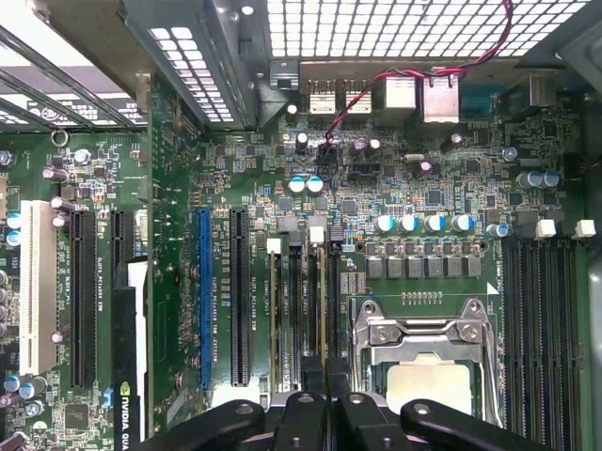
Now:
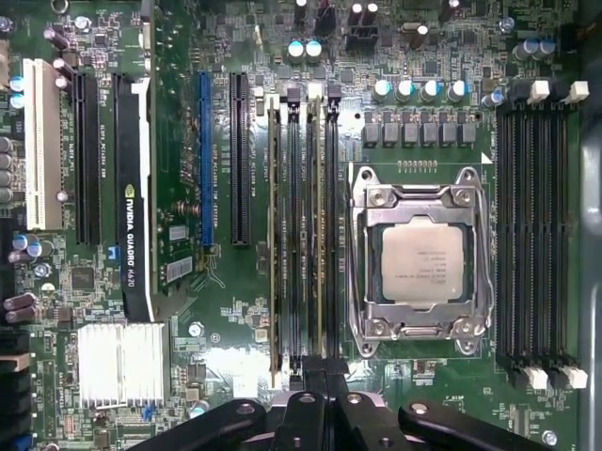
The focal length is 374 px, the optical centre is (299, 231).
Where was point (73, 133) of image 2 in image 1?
[70, 269]
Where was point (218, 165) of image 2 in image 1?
[218, 299]
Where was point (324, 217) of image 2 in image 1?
[327, 351]
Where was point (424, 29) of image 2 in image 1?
[427, 165]
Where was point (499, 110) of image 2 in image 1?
[505, 242]
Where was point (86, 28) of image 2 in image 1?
[85, 161]
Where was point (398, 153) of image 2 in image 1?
[402, 285]
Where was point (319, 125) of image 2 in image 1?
[321, 263]
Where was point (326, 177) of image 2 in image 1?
[329, 312]
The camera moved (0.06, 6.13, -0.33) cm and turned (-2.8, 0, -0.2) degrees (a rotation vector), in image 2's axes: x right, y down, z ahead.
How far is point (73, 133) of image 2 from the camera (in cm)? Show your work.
In image 1: (70, 269)
Lens distortion: small
With the camera's turn undone = (70, 269) rotated by (2.8, 0, 0.2) degrees = (71, 250)
Parallax in y = 250 − 133 = 117 px
Pixels from centre = 250 − 231 = 19 px
Depth = (focal length × move down − pixels from centre × move ahead) / parallax = (374 × 6.13 − 19 × (-0.33)) / 117 = (2292.62 − (-6.27)) / 117 = 2298.89 / 117 = 19.6 cm
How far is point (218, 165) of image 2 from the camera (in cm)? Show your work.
In image 1: (218, 299)
Lens distortion: small
With the camera's turn undone = (218, 299) rotated by (2.8, 0, 0.2) degrees = (218, 280)
Parallax in y = 280 − 165 = 115 px
Pixels from centre = 280 − 231 = 49 px
Depth = (focal length × move down − pixels from centre × move ahead) / parallax = (374 × 6.13 − 49 × (-0.33)) / 115 = (2292.62 − (-16.17)) / 115 = 2308.79 / 115 = 20.1 cm
